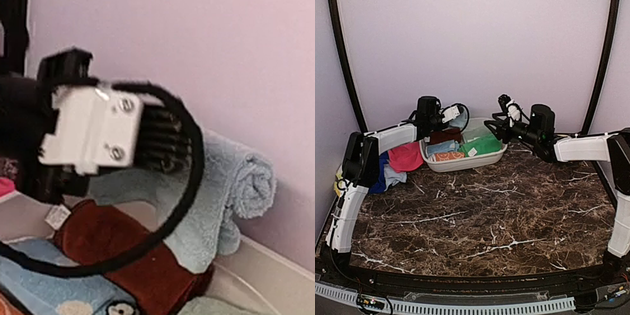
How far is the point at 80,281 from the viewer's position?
35.4cm

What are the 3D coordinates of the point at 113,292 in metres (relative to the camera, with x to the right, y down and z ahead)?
(-0.036, 0.114, 0.355)

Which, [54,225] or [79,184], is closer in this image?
[79,184]

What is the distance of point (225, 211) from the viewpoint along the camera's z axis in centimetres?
29.8

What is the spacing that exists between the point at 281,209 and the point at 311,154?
65 millimetres

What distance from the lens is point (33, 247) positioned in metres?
0.406

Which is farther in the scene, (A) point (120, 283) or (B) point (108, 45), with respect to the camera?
(B) point (108, 45)

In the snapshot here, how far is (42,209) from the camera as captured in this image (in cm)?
44.3

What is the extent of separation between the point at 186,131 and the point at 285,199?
0.218 meters

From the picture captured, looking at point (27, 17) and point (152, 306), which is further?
point (27, 17)

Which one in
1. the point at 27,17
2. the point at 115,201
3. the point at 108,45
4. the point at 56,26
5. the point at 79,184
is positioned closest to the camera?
the point at 79,184

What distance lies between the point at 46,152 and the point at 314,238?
263mm

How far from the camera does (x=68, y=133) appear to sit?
0.815 feet

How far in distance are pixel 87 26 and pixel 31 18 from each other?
0.563ft

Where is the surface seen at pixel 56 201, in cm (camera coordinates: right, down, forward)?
(-6.5, 2.9, 27.7)

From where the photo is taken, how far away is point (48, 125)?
265mm

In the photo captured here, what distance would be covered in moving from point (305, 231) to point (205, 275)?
104 mm

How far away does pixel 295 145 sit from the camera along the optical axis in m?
0.389

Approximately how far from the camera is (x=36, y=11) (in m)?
0.675

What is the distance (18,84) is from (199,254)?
164 mm

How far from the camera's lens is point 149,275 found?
1.255 ft

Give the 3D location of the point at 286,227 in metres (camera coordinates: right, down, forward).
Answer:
(0.126, 0.069, 0.411)

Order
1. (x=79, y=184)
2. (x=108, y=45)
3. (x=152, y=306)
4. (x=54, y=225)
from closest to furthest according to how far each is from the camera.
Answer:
(x=79, y=184)
(x=152, y=306)
(x=54, y=225)
(x=108, y=45)
